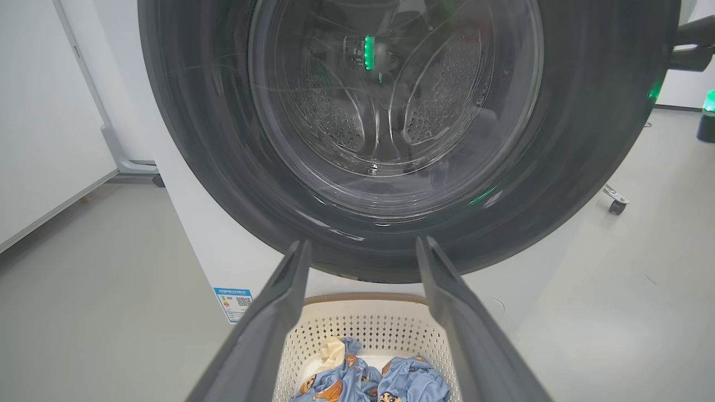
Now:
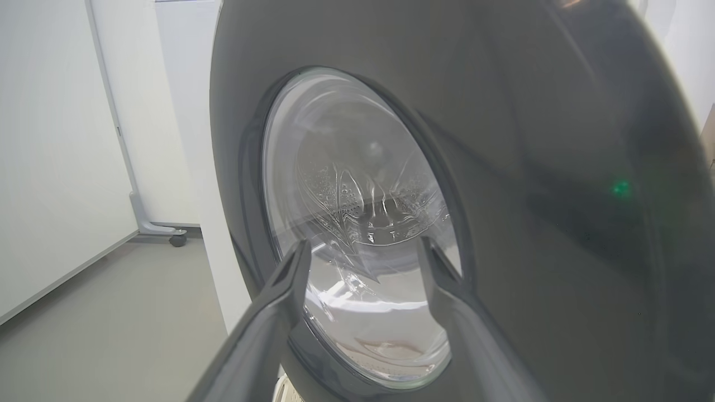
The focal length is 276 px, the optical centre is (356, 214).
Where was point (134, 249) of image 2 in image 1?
[116, 190]
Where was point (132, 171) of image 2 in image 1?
[100, 100]
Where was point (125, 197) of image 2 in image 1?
[97, 131]
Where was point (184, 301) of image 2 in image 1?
[170, 244]
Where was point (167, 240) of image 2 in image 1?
[151, 180]
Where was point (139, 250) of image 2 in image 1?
[121, 191]
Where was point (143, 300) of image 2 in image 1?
[126, 243]
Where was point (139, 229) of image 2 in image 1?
[118, 168]
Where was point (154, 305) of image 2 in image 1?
[138, 249]
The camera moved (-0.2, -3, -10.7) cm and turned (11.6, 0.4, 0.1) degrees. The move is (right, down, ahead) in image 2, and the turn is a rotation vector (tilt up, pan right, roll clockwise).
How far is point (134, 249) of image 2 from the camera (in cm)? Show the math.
Same point in image 1: (116, 190)
Lens distortion: too large to triangulate
Estimated depth ≈ 115.1 cm
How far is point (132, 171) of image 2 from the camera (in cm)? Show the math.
Same point in image 1: (100, 100)
Lens distortion: too large to triangulate
Estimated depth ≈ 111.2 cm
